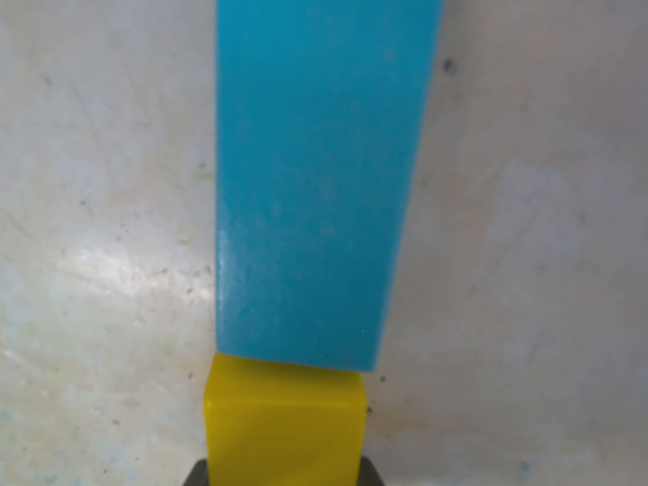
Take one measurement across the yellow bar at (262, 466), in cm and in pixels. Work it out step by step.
Physical span ≈ 2.8 cm
Edge pixels: (208, 459), (356, 479)
Span in pixels = sqrt((356 - 208)^2 + (479 - 459)^2) = 149 px
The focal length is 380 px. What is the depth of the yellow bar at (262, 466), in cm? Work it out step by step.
Depth = focal length * physical span / span in pixels = 380 * 2.8 / 149 = 7.1 cm
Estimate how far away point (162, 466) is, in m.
0.100
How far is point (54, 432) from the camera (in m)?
0.100
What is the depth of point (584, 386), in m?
0.079
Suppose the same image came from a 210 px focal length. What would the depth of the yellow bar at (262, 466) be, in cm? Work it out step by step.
Depth = focal length * physical span / span in pixels = 210 * 2.8 / 149 = 3.9 cm
